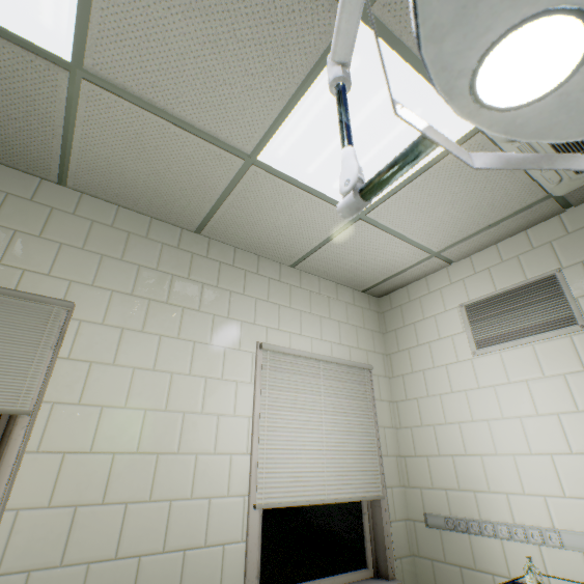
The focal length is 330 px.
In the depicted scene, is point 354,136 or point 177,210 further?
point 177,210

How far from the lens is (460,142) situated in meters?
2.04

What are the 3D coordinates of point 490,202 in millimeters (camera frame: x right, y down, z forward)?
(1521, -690, 2514)

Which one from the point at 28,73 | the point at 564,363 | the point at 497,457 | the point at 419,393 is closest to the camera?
the point at 28,73

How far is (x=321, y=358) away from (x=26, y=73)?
2771 millimetres

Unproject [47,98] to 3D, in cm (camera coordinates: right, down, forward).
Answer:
(-133, -106, 176)

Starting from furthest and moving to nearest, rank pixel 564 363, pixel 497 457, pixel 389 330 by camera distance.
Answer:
pixel 389 330, pixel 497 457, pixel 564 363

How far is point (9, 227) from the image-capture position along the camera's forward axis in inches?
82.5

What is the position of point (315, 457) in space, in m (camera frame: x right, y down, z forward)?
(0.19, 1.32, 2.72)

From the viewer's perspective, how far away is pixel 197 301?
2.66m

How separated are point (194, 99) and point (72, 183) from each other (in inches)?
47.5

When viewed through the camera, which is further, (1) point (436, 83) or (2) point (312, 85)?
(2) point (312, 85)

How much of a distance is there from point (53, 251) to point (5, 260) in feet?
0.82

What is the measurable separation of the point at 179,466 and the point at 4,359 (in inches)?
46.5

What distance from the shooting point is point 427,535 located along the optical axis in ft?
9.56

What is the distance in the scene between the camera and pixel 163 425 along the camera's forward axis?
86.8 inches

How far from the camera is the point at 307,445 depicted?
107 inches

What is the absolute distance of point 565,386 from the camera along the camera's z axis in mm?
2362

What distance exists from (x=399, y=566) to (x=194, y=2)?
4.03 metres

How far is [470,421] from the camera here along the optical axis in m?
2.84

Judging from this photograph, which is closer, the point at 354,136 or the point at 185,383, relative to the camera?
the point at 354,136

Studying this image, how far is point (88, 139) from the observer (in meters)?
2.00

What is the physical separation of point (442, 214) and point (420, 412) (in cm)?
187
